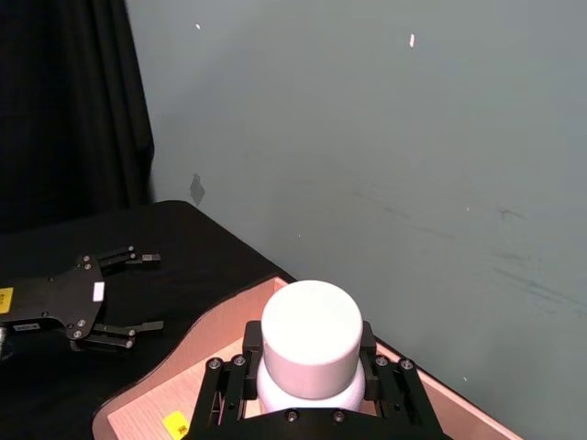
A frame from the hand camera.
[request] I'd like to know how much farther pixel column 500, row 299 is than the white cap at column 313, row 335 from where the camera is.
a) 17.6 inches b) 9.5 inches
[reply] b
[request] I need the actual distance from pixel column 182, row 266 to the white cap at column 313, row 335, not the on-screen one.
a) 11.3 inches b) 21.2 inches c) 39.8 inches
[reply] b
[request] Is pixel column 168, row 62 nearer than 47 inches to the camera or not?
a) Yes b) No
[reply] a
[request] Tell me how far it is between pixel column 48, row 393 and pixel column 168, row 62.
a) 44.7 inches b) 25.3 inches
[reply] b
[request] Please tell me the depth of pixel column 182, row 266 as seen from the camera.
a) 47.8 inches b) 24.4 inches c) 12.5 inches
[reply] b
